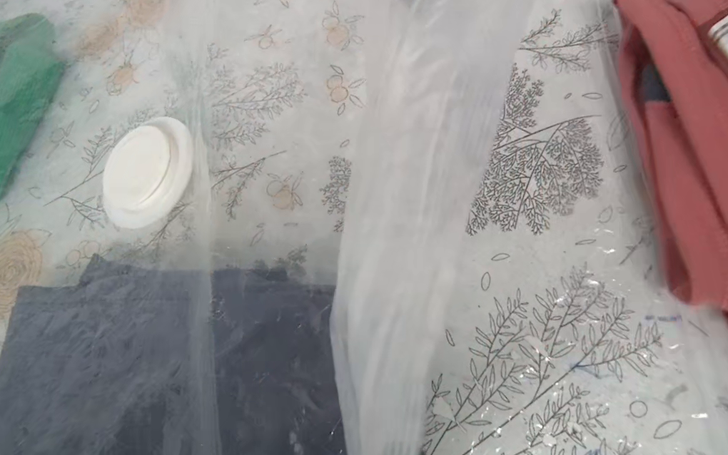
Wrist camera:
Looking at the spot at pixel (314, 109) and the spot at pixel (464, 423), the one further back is the spot at pixel (314, 109).
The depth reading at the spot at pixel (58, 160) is 0.282 m.
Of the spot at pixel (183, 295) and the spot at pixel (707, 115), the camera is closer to the spot at pixel (707, 115).
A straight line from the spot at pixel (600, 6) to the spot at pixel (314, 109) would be 0.155 m long.
